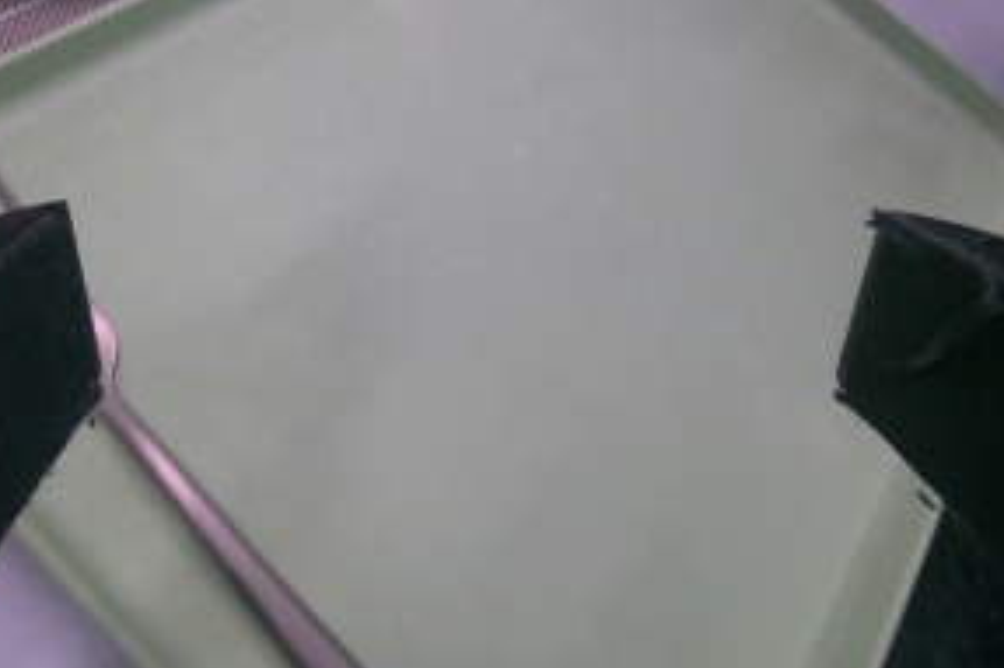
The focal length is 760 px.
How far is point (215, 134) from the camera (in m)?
0.214
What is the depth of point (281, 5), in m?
0.242
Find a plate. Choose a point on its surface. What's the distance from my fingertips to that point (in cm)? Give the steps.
Where the fingertips would meet: at (450, 271), depth ≈ 10.8 cm
Plate: at (470, 155), depth ≈ 23.8 cm
Forward = object depth - fingertip depth = 23.8 - 10.8 = 13.0 cm
Right of the fingertips ≈ 1.2 cm
Down from the fingertips ≈ -4.2 cm
Distance = sqrt(forward^2 + right^2 + down^2) = sqrt(13.0^2 + 1.2^2 + (-4.2)^2) = 13.7 cm
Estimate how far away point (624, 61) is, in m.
0.280
